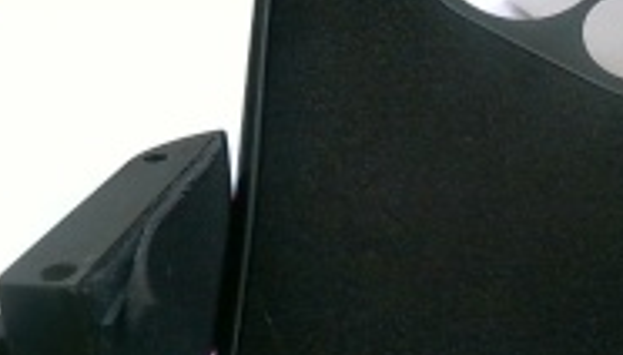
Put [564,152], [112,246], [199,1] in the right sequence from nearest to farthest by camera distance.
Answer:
[112,246], [564,152], [199,1]

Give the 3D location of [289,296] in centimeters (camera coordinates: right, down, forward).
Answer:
(-0.2, 1.5, 9.1)

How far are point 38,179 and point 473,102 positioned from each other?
193mm

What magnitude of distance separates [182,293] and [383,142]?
0.033 metres

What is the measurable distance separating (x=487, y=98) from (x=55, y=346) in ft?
0.200

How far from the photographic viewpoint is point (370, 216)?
0.307ft

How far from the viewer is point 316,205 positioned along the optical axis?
95 mm

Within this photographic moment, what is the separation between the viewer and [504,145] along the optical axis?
95 millimetres

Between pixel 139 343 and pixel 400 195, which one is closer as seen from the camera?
pixel 139 343

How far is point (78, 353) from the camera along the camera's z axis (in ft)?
0.220

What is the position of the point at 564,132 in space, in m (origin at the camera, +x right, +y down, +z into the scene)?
(0.034, -0.006, 0.094)

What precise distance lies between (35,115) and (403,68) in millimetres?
212

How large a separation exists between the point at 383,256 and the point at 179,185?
26mm

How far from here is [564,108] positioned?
0.313 ft

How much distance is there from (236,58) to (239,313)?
239mm

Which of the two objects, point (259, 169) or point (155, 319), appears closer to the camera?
point (155, 319)

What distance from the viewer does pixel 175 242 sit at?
0.262ft

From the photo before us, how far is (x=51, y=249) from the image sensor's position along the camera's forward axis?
72mm

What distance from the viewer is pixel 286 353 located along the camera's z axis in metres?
0.089

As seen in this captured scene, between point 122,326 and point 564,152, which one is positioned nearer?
point 122,326

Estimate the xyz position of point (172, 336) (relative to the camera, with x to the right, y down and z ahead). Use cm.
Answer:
(-1.4, 1.7, 8.1)

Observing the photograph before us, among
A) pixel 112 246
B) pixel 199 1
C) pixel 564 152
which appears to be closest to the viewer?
pixel 112 246

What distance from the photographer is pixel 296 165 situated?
3.85 inches
